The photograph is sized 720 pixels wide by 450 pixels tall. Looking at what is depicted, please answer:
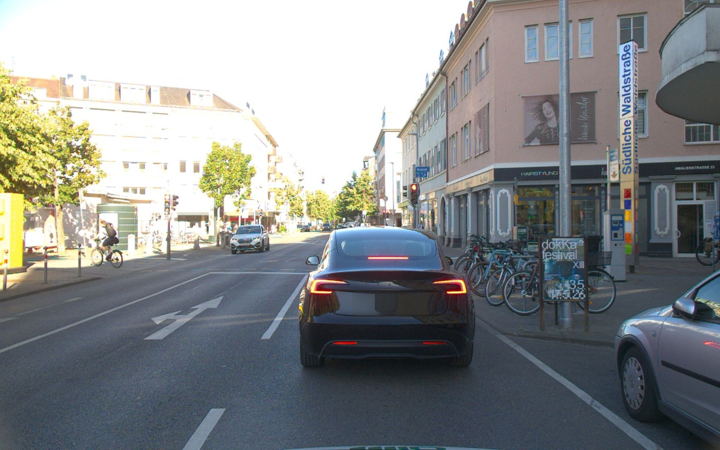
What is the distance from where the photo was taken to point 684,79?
995 centimetres

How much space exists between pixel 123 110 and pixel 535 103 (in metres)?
64.9

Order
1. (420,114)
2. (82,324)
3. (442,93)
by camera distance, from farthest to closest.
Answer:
(420,114) > (442,93) > (82,324)

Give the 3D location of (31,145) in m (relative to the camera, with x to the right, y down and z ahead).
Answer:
(-12.18, -2.63, 22.06)

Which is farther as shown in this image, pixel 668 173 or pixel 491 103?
pixel 491 103

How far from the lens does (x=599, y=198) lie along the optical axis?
2647 cm

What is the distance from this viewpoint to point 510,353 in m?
7.11

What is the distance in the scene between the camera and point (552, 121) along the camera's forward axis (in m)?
26.6

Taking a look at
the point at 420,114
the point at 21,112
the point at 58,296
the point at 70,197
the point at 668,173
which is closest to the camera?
the point at 58,296

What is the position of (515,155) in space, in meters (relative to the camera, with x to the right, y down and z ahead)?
(6.69, -2.81, 27.17)

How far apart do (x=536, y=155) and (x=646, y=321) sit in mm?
22997

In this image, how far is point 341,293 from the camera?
578 cm

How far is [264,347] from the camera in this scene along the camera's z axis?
744 cm

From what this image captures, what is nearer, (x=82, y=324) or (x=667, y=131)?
(x=82, y=324)

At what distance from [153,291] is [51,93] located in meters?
73.2

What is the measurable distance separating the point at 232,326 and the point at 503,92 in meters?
21.3

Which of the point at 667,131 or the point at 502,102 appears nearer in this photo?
the point at 667,131

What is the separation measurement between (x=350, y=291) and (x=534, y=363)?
231 centimetres

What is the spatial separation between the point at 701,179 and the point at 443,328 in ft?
76.4

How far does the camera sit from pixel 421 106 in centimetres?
5091

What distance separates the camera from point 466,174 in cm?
3384

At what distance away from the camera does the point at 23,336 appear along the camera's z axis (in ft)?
28.3

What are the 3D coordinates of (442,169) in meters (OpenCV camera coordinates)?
(5.33, -3.46, 42.24)
